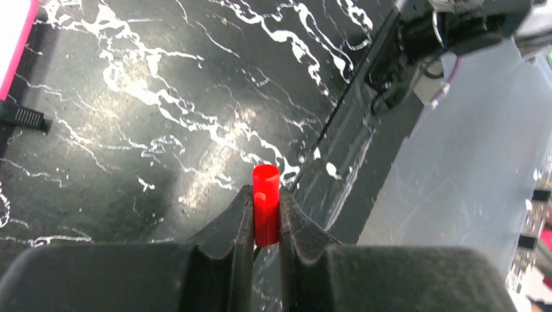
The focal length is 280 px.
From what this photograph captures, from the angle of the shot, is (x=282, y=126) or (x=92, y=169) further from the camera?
(x=282, y=126)

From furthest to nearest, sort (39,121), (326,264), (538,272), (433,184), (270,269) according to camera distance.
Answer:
(538,272)
(433,184)
(270,269)
(39,121)
(326,264)

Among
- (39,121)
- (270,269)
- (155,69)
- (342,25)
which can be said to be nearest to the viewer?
(39,121)

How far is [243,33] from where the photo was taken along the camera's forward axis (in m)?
0.300

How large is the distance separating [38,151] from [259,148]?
0.193m

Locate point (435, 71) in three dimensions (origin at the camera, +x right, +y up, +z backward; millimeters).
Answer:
(257, 136, -434)

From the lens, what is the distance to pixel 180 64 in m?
0.270

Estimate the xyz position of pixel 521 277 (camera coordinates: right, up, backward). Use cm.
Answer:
(49.9, -23.7, -55.5)

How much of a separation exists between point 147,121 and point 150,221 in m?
0.091

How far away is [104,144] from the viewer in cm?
24.2

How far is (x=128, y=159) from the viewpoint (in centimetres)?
25.0

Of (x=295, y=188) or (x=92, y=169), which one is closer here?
(x=92, y=169)

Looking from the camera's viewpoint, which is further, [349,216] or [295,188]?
[349,216]

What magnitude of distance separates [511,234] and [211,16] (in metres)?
0.662

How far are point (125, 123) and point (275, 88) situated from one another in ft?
0.516

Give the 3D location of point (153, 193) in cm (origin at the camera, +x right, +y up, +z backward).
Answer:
(-10.8, -3.2, -25.9)

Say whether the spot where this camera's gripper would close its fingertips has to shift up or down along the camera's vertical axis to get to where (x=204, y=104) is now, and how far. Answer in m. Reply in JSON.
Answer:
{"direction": "up", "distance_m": 0.072}

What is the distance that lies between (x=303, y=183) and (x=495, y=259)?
45.4cm

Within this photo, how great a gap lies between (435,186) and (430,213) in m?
0.043

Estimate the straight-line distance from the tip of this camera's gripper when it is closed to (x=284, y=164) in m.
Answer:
0.172

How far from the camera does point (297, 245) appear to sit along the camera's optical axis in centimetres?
7.3

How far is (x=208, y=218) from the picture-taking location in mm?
282

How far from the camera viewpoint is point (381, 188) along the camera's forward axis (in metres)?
0.387

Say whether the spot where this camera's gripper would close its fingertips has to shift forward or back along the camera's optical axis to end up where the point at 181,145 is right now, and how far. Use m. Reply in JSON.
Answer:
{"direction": "forward", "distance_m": 0.121}

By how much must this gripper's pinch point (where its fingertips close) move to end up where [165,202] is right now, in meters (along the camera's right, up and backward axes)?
(-0.097, -0.023, -0.114)

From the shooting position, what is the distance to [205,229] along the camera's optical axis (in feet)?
0.293

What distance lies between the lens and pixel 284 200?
11.9 centimetres
